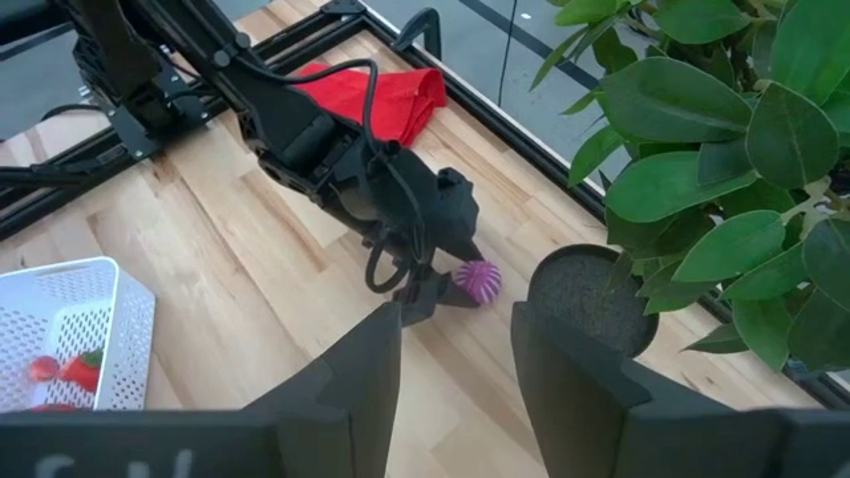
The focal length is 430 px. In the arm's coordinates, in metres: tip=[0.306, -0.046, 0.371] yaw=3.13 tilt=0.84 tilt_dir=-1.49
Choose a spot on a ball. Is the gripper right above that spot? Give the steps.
Ball: pixel (477, 280)
Spot straight below the gripper: (472, 429)
Error right in the picture ~ 0.014 m
Error up in the picture ~ 0.152 m
Picture right, in the arm's axes = (cos(yaw), sin(yaw)) = (cos(3.13), sin(3.13)) = (-1.000, 0.012)
Picture up, in the arm's axes = (-sin(yaw), cos(yaw)) = (-0.012, -1.000)
Move = error right * picture right + error up * picture up = 0.014 * (-1.000, 0.012) + 0.152 * (-0.012, -1.000) = (-0.016, -0.152) m
New position = tip + move = (0.306, -0.046) + (-0.016, -0.152) = (0.290, -0.198) m
Length of the move = sqrt((-0.016)**2 + (-0.152)**2) = 0.153 m
Lined up (within 0.02 m)? 0.153 >= 0.02, so no
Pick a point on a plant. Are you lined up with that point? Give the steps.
Plant: pixel (724, 174)
Spot straight below the gripper: (472, 429)
Error right in the picture ~ 0.085 m
Error up in the picture ~ 0.048 m
Picture right, in the arm's axes = (cos(yaw), sin(yaw)) = (cos(3.13), sin(3.13)) = (-1.000, 0.012)
Picture up, in the arm's axes = (-sin(yaw), cos(yaw)) = (-0.012, -1.000)
Move = error right * picture right + error up * picture up = 0.085 * (-1.000, 0.012) + 0.048 * (-0.012, -1.000) = (-0.086, -0.047) m
New position = tip + move = (0.306, -0.046) + (-0.086, -0.047) = (0.220, -0.093) m
Length of the move = sqrt((-0.086)**2 + (-0.047)**2) = 0.098 m
Lined up (within 0.02 m)? 0.098 >= 0.02, so no
